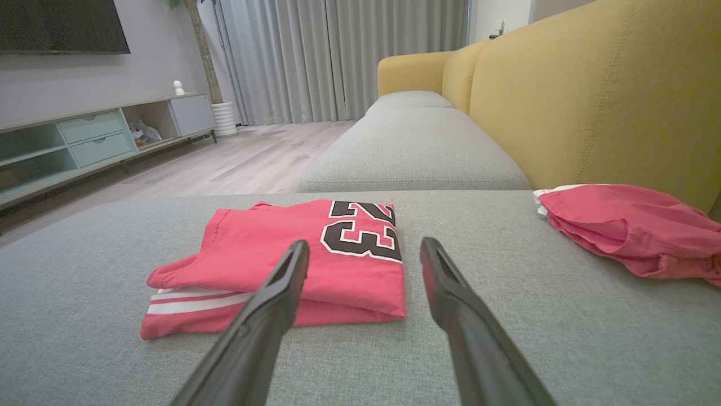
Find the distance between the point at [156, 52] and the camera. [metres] approx. 2.429 metres
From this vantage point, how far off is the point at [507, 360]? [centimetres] approx. 6.1 centimetres
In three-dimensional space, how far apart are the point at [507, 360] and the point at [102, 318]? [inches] approx. 12.7 inches
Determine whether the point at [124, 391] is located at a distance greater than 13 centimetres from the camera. yes
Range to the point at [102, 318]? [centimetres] approx. 23.7 centimetres
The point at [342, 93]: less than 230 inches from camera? yes
